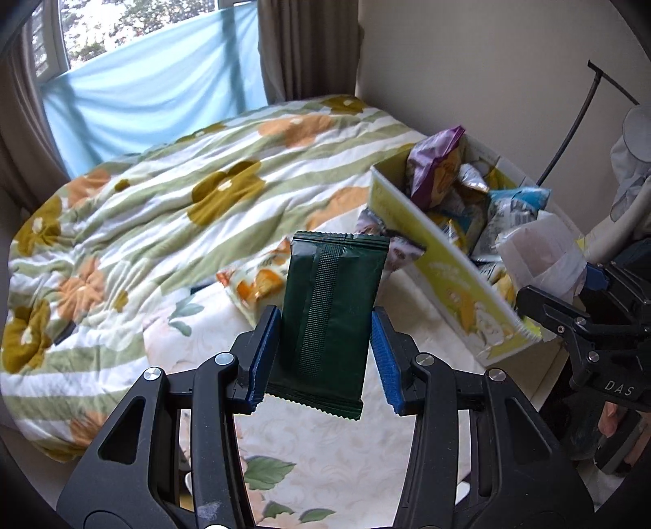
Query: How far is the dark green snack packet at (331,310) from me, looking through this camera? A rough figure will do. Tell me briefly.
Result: Depth: 99 millimetres.
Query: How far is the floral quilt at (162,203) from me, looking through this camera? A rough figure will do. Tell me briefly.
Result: Depth: 719 millimetres.
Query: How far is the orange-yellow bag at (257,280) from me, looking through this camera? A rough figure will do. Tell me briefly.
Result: Depth: 309 millimetres.
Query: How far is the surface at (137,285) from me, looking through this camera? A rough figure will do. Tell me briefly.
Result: Depth: 569 millimetres.
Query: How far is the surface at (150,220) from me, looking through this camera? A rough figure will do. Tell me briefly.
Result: Depth: 711 millimetres.
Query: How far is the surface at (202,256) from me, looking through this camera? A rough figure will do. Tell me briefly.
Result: Depth: 631 millimetres.
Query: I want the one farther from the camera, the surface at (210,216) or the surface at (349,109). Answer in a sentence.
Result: The farther one is the surface at (349,109).
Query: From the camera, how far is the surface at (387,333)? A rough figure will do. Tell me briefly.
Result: Somewhere near 88 millimetres.
